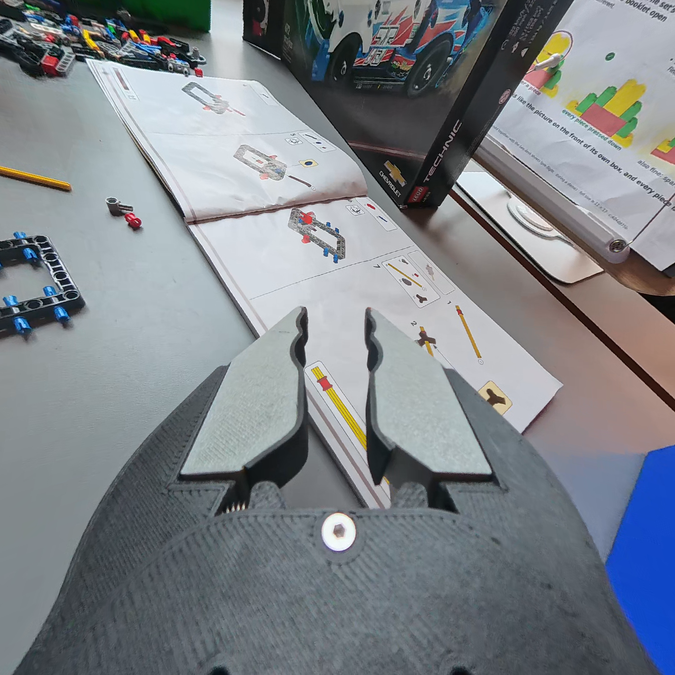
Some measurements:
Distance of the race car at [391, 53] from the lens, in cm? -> 29.2 centimeters
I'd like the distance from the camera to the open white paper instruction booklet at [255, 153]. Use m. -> 0.293 meters
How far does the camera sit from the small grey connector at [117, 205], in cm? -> 20.4 centimeters
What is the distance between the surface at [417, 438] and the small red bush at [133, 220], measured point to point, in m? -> 0.239 meters
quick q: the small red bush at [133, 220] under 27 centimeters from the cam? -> yes
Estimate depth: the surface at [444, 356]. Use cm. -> 22.3 centimeters
